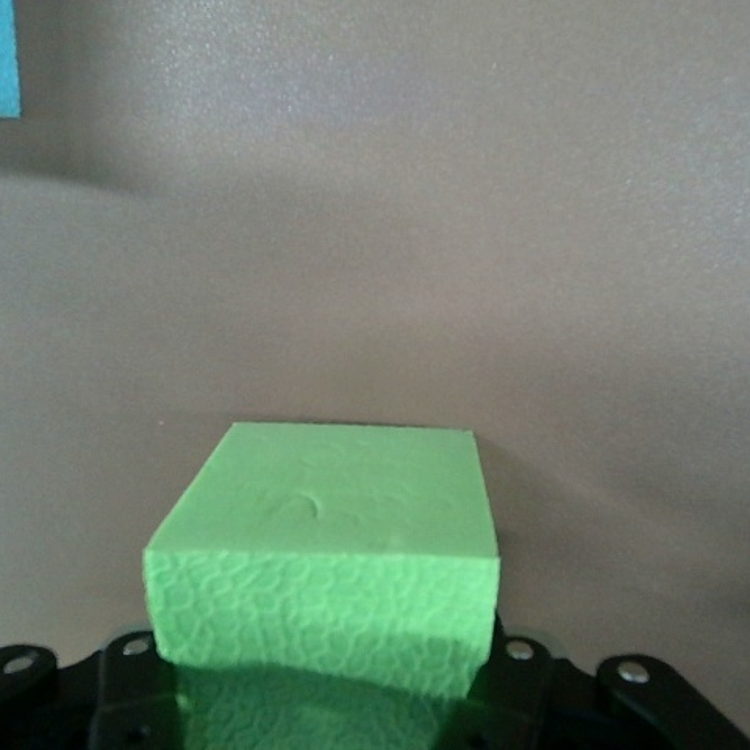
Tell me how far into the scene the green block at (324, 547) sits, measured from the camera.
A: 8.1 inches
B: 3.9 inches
B: 3.9 inches

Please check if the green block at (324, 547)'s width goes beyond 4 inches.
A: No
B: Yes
A: No

